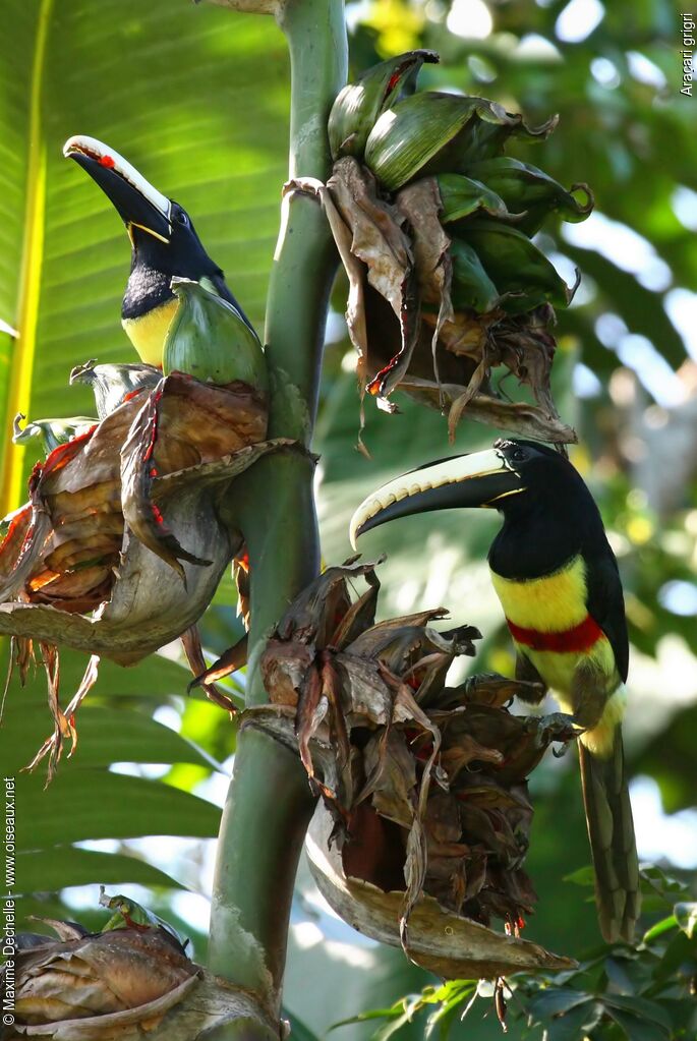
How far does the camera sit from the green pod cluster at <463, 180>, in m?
1.28 m

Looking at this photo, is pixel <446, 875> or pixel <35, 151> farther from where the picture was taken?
Pixel <35, 151>

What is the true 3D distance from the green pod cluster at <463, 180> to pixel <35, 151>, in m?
0.55 m

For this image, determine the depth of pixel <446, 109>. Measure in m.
1.28 m

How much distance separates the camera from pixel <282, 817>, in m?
1.21 m

